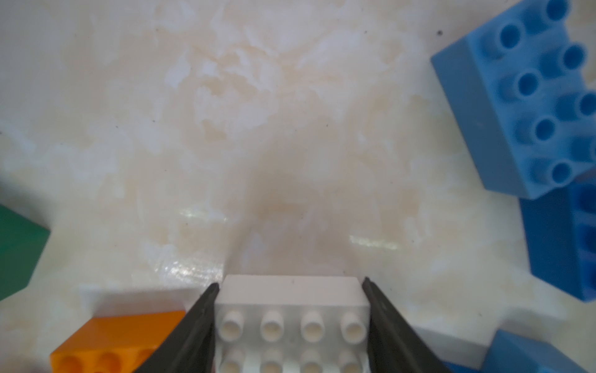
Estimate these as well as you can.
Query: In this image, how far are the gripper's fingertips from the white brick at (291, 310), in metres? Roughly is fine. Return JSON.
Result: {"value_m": 0.02}
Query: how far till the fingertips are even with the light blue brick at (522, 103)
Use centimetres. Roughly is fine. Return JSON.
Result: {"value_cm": 2}
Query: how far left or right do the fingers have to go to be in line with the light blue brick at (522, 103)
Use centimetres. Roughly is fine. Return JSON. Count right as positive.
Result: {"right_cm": 8}
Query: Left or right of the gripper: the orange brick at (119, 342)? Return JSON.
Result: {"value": "left"}
